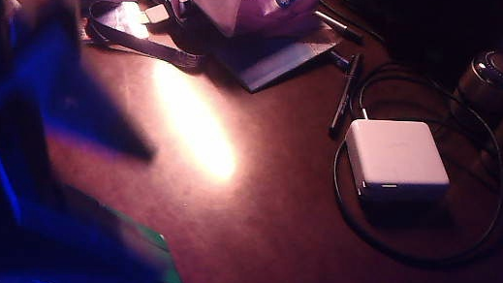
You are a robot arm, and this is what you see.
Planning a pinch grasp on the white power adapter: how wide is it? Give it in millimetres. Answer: 83 millimetres
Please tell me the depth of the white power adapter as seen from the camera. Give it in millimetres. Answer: 399 millimetres
